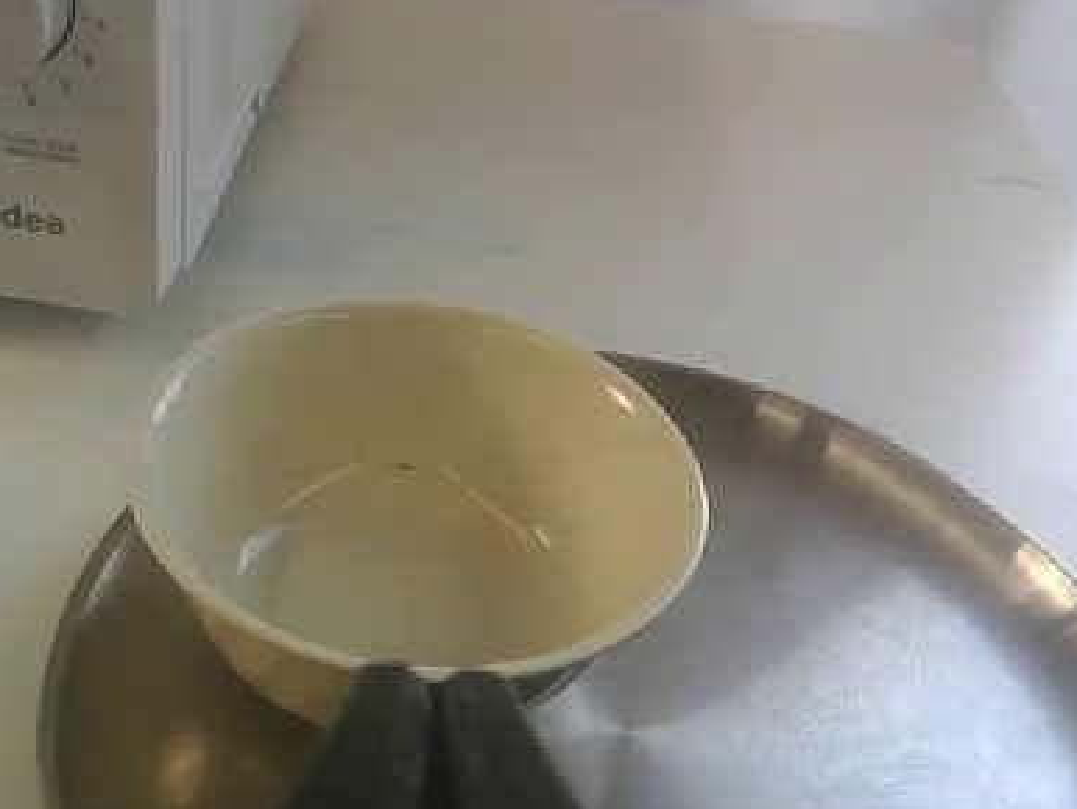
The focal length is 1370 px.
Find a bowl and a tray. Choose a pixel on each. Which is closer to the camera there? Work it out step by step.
Bowl: pixel (433, 489), depth: about 35.5 cm
Tray: pixel (888, 762), depth: about 30.7 cm
Comparison: 30.7 < 35.5
Closer: tray
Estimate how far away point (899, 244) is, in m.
0.522
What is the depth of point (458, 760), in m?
0.098
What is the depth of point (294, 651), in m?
0.252
